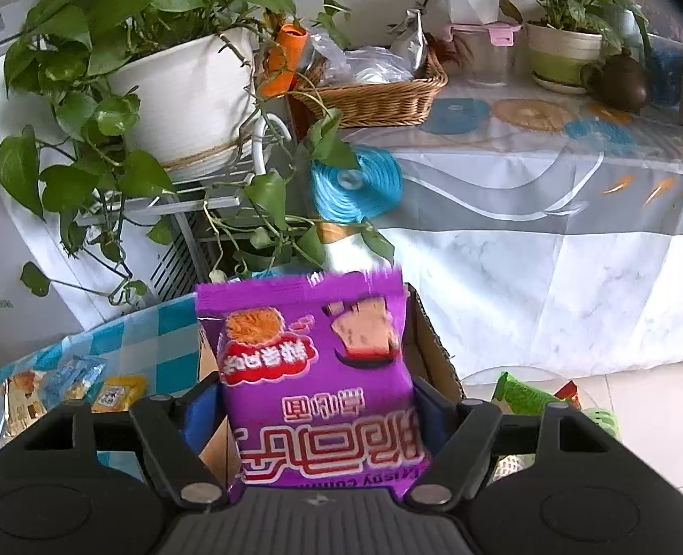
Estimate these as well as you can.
Operator: Camera distance of the point at (323, 101)? Use cm.
Robot: 44.1
Operator: What is the Euclidean distance between the blurred purple packet at (312, 370) and the point at (144, 346)? Use cm.
Robot: 41.3
Operator: What's the spatial distance between the point at (323, 101) and the point at (72, 83)? Use cm.
Robot: 28.2
Operator: Does the camera see the point at (517, 70) at a greater distance than the blurred purple packet at (312, 370)?
Robot: yes
Operator: Depth estimate for the point at (41, 216), please. Use cm.
Robot: 29.7
